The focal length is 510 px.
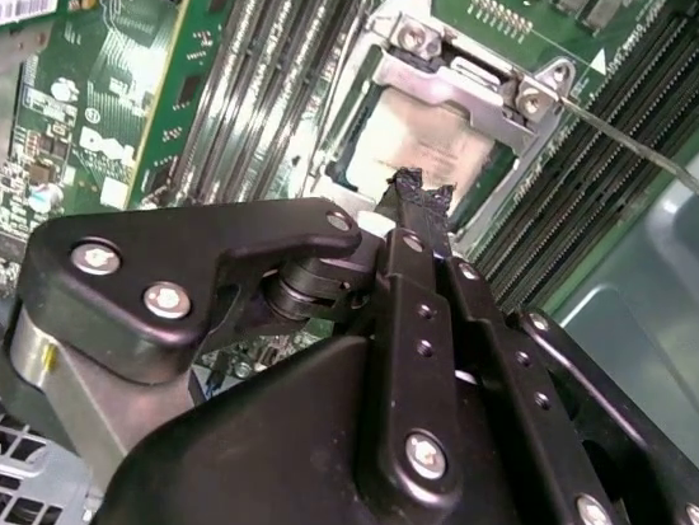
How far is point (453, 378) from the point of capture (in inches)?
3.12

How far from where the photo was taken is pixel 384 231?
0.133m

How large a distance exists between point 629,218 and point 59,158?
0.218 meters

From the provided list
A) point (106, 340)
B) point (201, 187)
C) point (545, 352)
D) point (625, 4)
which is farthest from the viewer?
point (201, 187)

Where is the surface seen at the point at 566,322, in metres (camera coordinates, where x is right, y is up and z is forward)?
(0.093, -0.026, 0.215)

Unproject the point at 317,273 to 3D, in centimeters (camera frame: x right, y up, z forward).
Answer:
(-0.7, -0.2, 10.8)

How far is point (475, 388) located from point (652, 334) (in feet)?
0.370

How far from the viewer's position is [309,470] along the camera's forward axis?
0.062m

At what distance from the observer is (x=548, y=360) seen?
0.109m

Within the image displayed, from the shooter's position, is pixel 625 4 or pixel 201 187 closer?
pixel 625 4

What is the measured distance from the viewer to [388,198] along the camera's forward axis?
0.155 m

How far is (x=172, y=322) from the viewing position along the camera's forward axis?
2.72 inches

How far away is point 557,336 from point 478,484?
55mm

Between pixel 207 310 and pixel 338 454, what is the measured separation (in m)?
0.028

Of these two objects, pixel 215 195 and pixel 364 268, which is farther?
pixel 215 195

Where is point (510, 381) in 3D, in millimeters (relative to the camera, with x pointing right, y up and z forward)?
(27, -20, 85)

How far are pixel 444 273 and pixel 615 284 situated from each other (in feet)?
0.363

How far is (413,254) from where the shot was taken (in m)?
0.116

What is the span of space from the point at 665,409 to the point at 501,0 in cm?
13.9

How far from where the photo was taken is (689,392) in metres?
0.150

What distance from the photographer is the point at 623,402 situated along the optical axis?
101 millimetres

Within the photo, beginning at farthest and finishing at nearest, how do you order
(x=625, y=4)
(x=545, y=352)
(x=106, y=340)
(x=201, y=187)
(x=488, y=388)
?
(x=201, y=187) > (x=625, y=4) > (x=545, y=352) > (x=488, y=388) > (x=106, y=340)

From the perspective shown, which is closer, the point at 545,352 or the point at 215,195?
the point at 545,352
